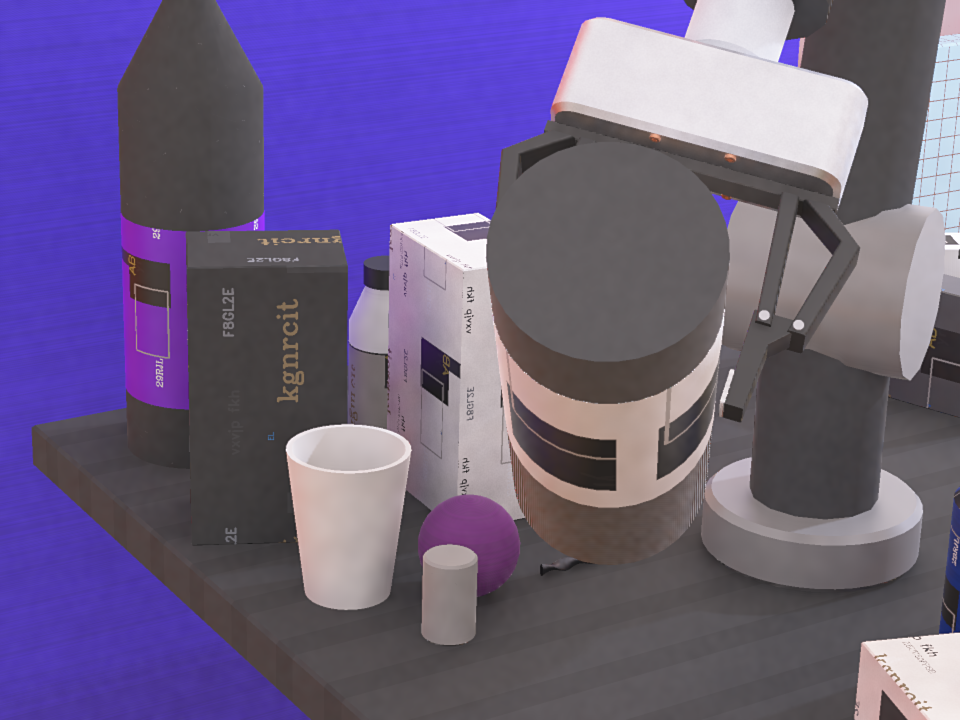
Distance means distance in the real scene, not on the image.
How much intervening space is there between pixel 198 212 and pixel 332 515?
0.789ft

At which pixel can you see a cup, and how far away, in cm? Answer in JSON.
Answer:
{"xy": [348, 511], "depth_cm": 121.7}

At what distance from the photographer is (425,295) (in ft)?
4.376

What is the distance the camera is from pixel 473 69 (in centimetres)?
172.5

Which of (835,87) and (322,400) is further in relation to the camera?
(322,400)

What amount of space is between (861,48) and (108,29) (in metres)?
0.563

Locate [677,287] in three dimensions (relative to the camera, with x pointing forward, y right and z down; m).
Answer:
(0.813, 0.071, -0.026)

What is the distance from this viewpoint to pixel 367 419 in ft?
4.677

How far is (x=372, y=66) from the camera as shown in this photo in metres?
1.677

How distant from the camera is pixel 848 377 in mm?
1262

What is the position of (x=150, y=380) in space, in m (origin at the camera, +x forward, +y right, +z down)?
(1.407, -0.203, 0.013)

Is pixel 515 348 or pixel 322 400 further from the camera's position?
pixel 322 400

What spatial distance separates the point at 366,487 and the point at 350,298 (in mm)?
532

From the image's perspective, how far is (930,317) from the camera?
1.289 metres

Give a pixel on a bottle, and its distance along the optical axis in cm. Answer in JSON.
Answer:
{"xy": [608, 345], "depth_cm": 80.6}

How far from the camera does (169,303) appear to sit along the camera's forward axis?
138.3 centimetres

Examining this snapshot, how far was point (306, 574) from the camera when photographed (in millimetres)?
1250

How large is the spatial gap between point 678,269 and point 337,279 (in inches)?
18.84

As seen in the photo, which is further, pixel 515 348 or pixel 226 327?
pixel 226 327
